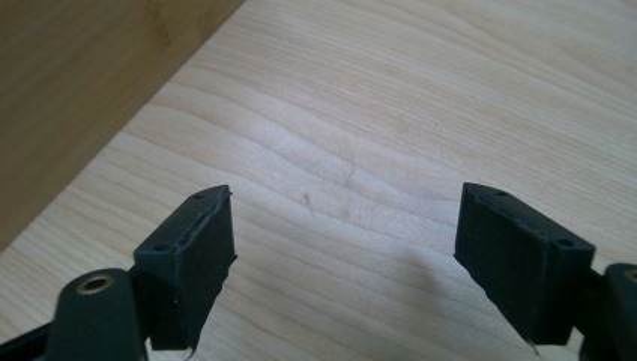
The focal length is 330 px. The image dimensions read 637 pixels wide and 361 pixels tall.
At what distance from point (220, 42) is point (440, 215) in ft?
0.43

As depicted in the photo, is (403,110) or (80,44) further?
(403,110)

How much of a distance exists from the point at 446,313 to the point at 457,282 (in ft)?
0.04

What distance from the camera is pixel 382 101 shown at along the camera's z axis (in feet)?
0.49

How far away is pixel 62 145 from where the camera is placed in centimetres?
11.8

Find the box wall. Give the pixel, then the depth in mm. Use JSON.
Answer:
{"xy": [83, 83], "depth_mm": 116}

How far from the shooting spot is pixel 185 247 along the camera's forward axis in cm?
6.4

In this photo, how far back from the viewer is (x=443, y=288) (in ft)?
0.37

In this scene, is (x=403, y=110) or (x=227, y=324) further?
(x=403, y=110)

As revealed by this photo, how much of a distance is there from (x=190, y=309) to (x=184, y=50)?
12.8 cm

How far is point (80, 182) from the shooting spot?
12.7 centimetres

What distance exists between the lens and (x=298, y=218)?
12.3cm

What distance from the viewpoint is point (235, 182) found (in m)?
0.13

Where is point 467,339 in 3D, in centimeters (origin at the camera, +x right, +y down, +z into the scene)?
(4.9, 5.2, 10.6)

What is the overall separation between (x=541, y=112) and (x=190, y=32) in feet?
0.54

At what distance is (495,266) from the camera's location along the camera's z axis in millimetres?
78

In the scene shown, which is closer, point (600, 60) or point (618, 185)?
point (618, 185)

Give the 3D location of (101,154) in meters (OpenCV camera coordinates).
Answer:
(-0.089, -0.011, 0.134)
